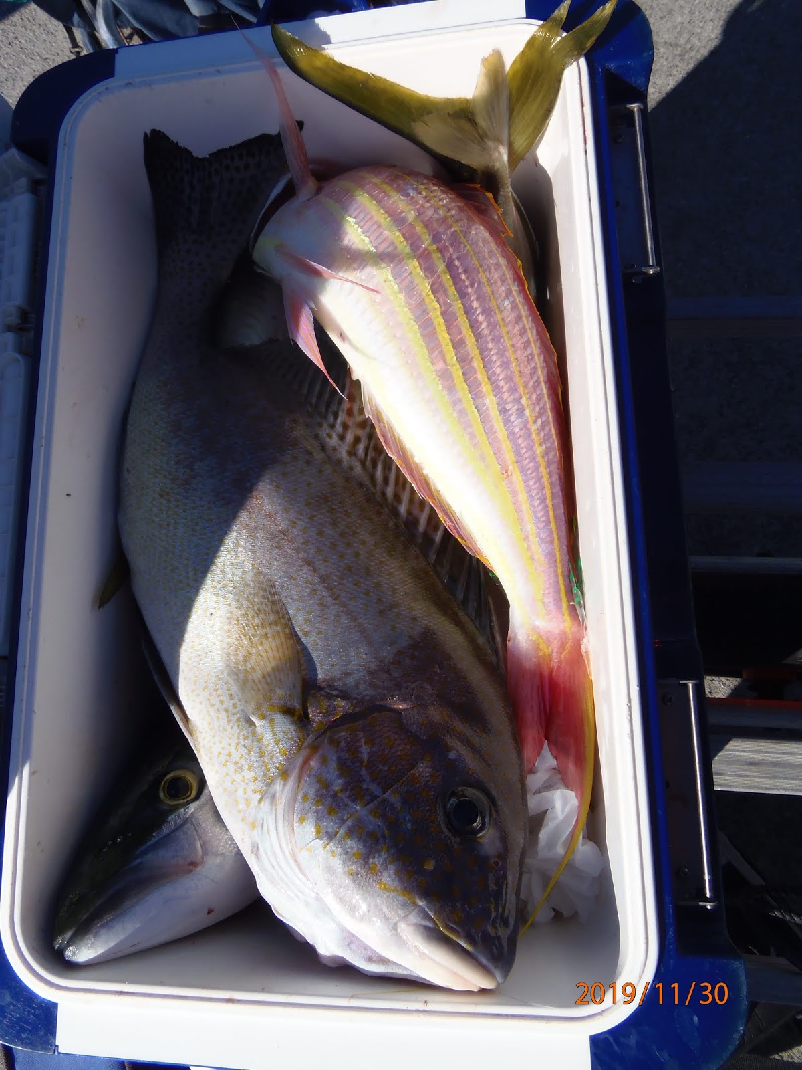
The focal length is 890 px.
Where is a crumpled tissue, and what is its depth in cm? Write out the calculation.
Position in the image: (553, 848)
Edges: (543, 750), (566, 915)
Size in the image = √((566 − 543)² + (915 − 750)²) = 167 px
Actual size ≈ 10.0 cm
Depth = focal length × actual size ÷ size in the image = 890 × 10.0 ÷ 167 = 53.3 cm
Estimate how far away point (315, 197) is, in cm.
58.3
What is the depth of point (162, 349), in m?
0.613
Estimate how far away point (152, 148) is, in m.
0.616
